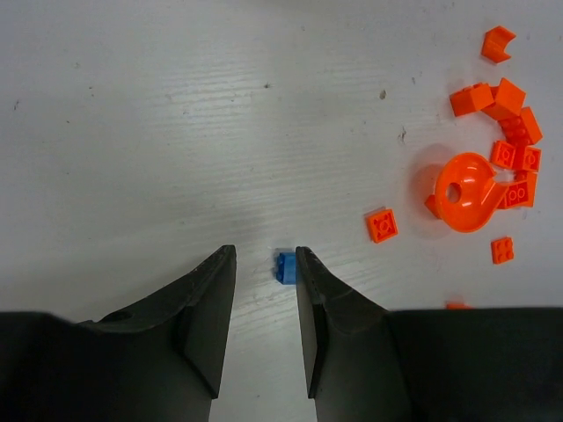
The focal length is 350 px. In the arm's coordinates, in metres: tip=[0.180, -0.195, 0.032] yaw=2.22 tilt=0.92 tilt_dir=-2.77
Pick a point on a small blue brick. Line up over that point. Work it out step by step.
Small blue brick: pixel (286, 258)
Going straight down, the gripper lands at: (252, 246)
Gap right in the picture ≈ 0.017 m
Gap up in the picture ≈ -0.006 m
Picture right, in the arm's axes = (cos(yaw), sin(yaw)) = (cos(2.22), sin(2.22)) = (-0.605, 0.797)
Picture up, in the arm's axes = (-sin(yaw), cos(yaw)) = (-0.797, -0.605)
Move = gap right × picture right + gap up × picture up = 0.017 × (-0.605, 0.797) + (-0.006) × (-0.797, -0.605) = (-0.006, 0.017) m
Target = tip + move = (0.180, -0.195) + (-0.006, 0.017) = (0.174, -0.178) m
Distance to move = √((-0.006)² + 0.017²) = 0.018 m
Lined up before the move (within 0.02 m)? 0.018 < 0.02, so yes
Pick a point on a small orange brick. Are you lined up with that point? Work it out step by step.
Small orange brick: pixel (382, 226)
Going straight down, the gripper lands at: (252, 246)
Gap right in the picture ≈ 0.078 m
Gap up in the picture ≈ 0.009 m
Picture right, in the arm's axes = (cos(yaw), sin(yaw)) = (cos(2.22), sin(2.22)) = (-0.605, 0.797)
Picture up, in the arm's axes = (-sin(yaw), cos(yaw)) = (-0.797, -0.605)
Move = gap right × picture right + gap up × picture up = 0.078 × (-0.605, 0.797) + 0.009 × (-0.797, -0.605) = (-0.054, 0.057) m
Target = tip + move = (0.180, -0.195) + (-0.054, 0.057) = (0.126, -0.138) m
Distance to move = √((-0.054)² + 0.057²) = 0.079 m
Lined up (within 0.02 m)? 0.079 ≥ 0.02, so no
